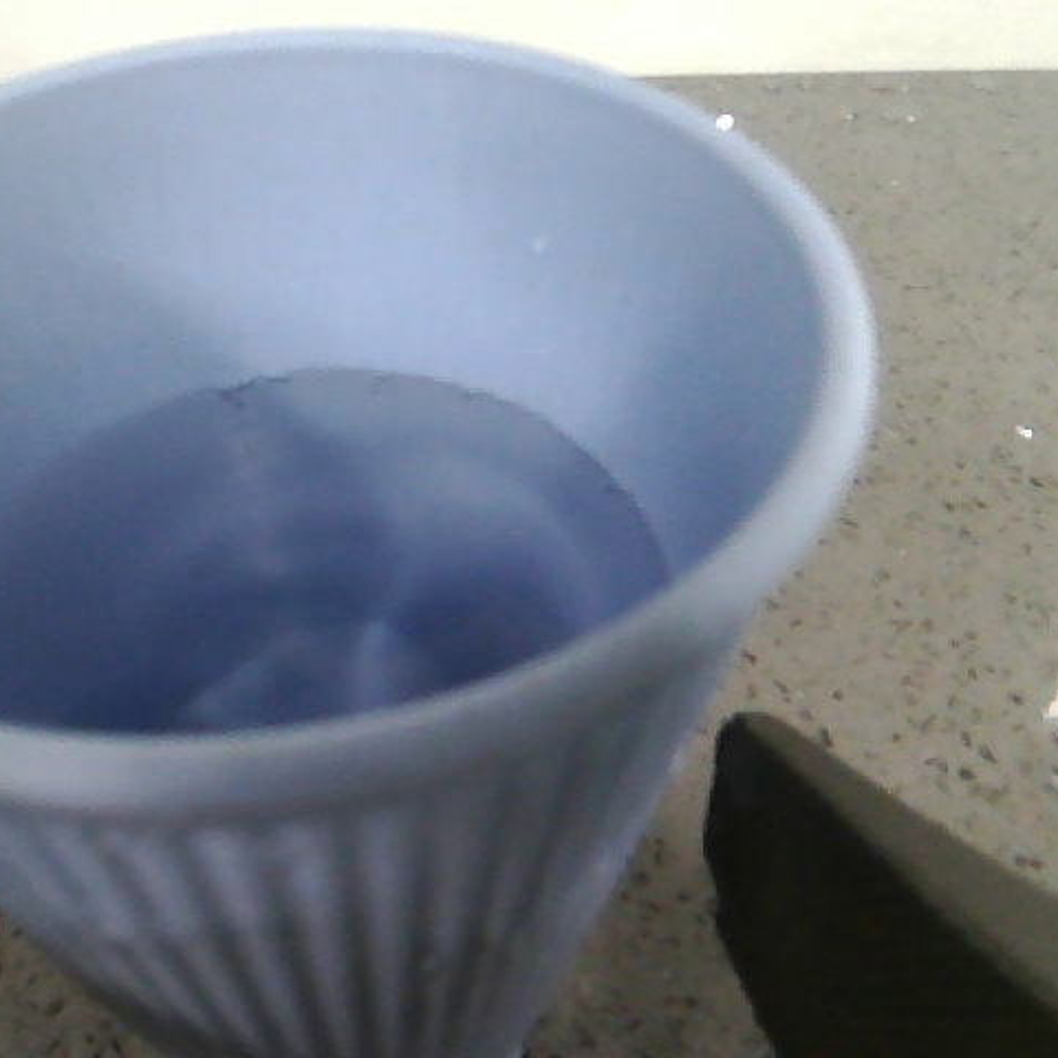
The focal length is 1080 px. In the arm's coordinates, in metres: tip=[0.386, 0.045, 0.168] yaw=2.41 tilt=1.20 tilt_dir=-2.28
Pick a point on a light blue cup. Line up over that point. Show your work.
Light blue cup: pixel (95, 241)
Spot straight below the gripper: (407, 982)
Offset right in the picture ≈ -0.019 m
Offset up in the picture ≈ 0.023 m
Picture right, in the arm's axes = (cos(yaw), sin(yaw)) = (cos(2.41), sin(2.41)) = (-0.744, 0.668)
Picture up, in the arm's axes = (-sin(yaw), cos(yaw)) = (-0.668, -0.744)
Move = offset right * picture right + offset up * picture up = -0.019 * (-0.744, 0.668) + 0.023 * (-0.668, -0.744) = (-0.001, -0.030) m
Target = tip + move = (0.386, 0.045) + (-0.001, -0.030) = (0.385, 0.015) m
Length of the move = sqrt((-0.001)^2 + (-0.030)^2) = 0.030 m
Already lined up (within 0.02 m)? 0.030 >= 0.02, so no
